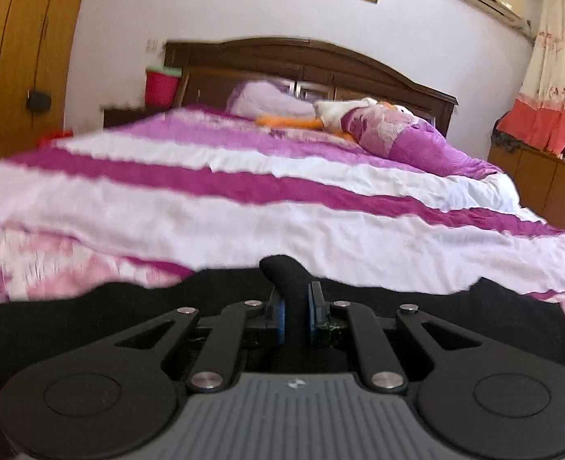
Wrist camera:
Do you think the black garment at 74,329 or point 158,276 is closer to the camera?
The black garment at 74,329

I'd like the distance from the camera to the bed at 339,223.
406 millimetres

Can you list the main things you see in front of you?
I can see a dark garment spread on a bed with striped bedding, a wooden headboard, some bundled fabric, a red container, and a curtain.

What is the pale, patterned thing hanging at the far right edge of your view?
It looks like a curtain.

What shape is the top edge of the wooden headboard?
A gentle arch

